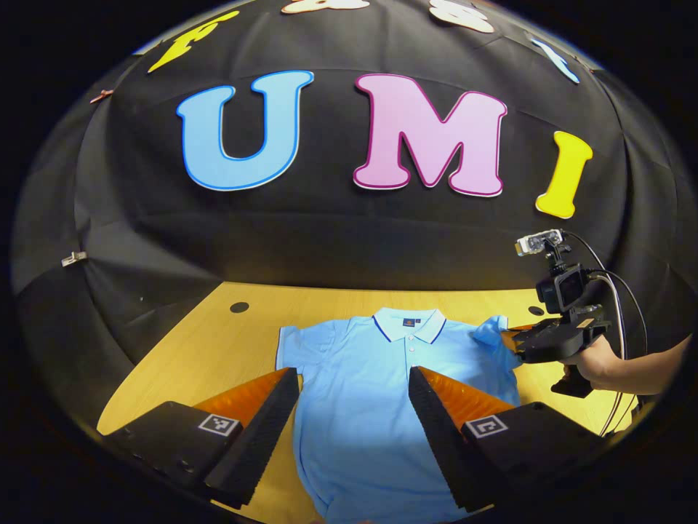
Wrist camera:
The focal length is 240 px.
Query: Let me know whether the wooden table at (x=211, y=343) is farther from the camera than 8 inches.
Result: yes
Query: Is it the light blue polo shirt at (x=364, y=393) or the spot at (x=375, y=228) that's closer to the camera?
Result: the light blue polo shirt at (x=364, y=393)
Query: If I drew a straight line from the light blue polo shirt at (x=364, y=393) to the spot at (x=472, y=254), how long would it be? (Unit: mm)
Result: about 447 millimeters
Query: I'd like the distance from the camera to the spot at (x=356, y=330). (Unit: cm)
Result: about 46.8 centimeters
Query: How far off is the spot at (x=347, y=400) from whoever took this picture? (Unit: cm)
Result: about 29.6 centimeters
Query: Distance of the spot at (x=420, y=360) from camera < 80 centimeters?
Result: yes
